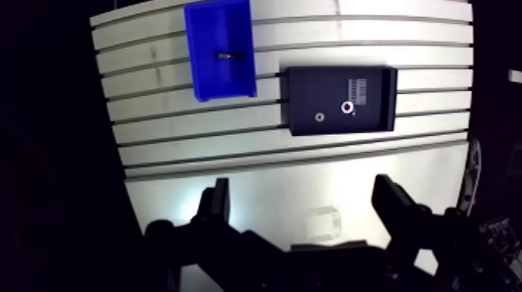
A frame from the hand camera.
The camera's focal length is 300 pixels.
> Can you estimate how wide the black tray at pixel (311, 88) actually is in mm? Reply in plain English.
My estimate is 132 mm.
